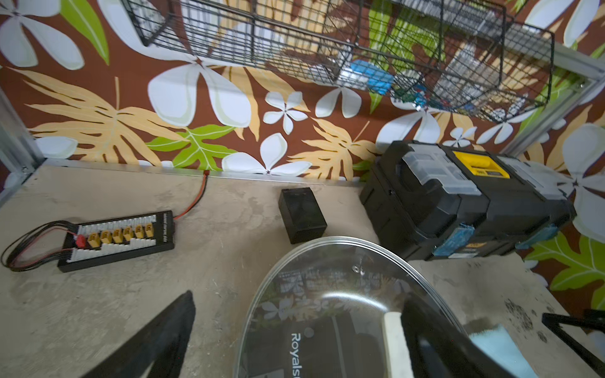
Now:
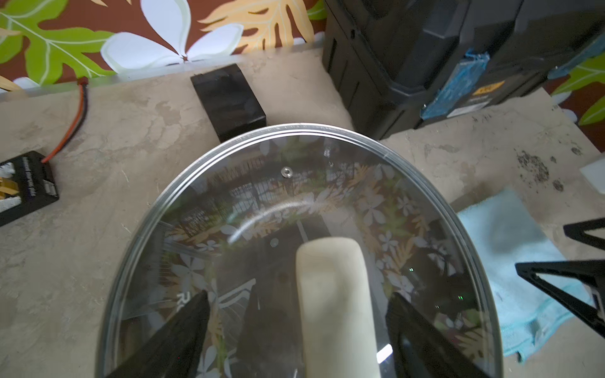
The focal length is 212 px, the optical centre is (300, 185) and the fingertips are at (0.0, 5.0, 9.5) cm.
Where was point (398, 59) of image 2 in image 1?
[420, 215]
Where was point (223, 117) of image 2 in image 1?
[300, 219]
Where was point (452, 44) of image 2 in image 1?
[453, 217]
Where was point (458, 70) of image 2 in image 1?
[457, 231]
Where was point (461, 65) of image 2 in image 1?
[458, 228]
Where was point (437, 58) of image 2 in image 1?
[444, 222]
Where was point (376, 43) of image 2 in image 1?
[405, 202]
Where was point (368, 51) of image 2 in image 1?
[400, 205]
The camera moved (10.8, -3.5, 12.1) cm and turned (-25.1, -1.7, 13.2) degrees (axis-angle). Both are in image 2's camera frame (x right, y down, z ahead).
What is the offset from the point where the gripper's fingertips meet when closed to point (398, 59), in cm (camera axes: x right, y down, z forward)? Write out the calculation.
Same point in image 1: (420, 215)
Lens distortion: small
Corrected for the turn = (420, 215) rotated by (25.1, 1.7, -13.2) degrees = (430, 88)
Disparity in x = 430 - 398 = 32 px
Pixels from centre = 430 - 300 = 130 px
Depth = (focal length · move right - pixels from centre · move ahead) / disparity = (212 · 10.8 - 130 · 12.1) / 32 = (2289.6 - 1573) / 32 = 716.6 / 32 = 22.4 cm
Right of the camera ≈ 10.5 cm
Down from the camera ≈ -12.5 cm
Offset = (right, down, depth) - fingertips = (10.5, -12.5, 22.4) - (0.0, 5.0, 9.5) = (10.5, -17.5, 12.9) cm
If I closed now, would that point be between the fingertips? no
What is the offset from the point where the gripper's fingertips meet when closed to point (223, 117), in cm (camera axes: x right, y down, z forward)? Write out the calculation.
Same point in image 1: (300, 219)
Lens distortion: small
Corrected for the turn = (300, 219) rotated by (25.1, 1.7, -13.2) degrees = (303, 123)
Disparity in x = 303 - 223 = 80 px
Pixels from centre = 303 - 300 = 3 px
Depth = (focal length · move right - pixels from centre · move ahead) / disparity = (212 · 10.8 - 3 · 12.1) / 80 = (2289.6 - 36.3) / 80 = 2253.3 / 80 = 28.2 cm
Right of the camera ≈ -10.2 cm
Down from the camera ≈ -8.5 cm
Offset = (right, down, depth) - fingertips = (-10.2, -8.5, 28.2) - (0.0, 5.0, 9.5) = (-10.2, -13.5, 18.7) cm
If I closed now, would that point be between the fingertips? no
